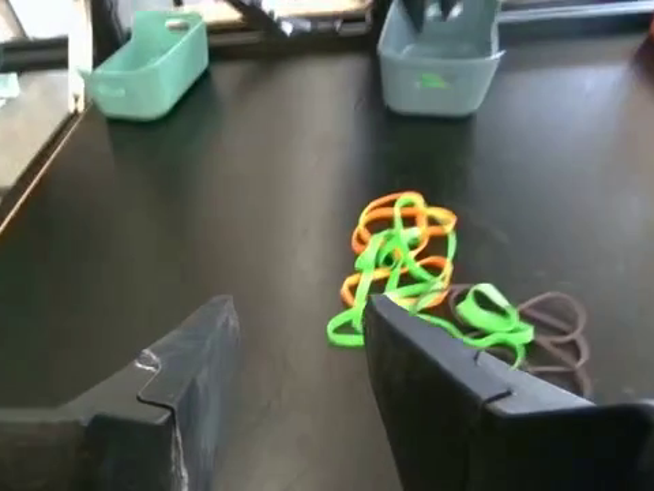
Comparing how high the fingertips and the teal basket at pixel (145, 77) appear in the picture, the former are lower.
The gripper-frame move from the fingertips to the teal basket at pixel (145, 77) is 0.132 metres left, 0.057 metres up and 0.377 metres forward.
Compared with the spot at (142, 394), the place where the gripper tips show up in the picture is higher.
